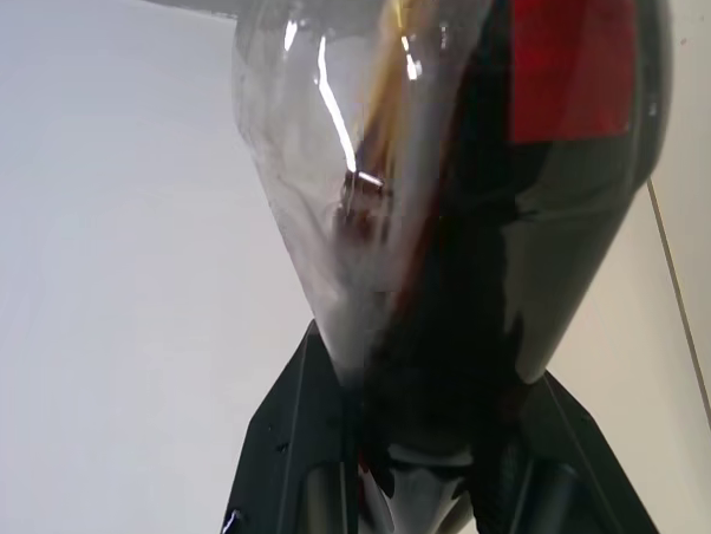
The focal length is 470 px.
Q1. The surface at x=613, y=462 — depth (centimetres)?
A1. approx. 6.3 centimetres

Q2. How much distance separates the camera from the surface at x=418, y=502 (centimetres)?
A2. approx. 7.4 centimetres

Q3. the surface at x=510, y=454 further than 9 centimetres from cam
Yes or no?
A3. no

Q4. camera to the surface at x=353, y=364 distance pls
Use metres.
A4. approx. 0.065 metres

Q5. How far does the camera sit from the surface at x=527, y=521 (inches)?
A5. approx. 2.4 inches

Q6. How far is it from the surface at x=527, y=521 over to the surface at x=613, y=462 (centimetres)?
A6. approx. 1.5 centimetres

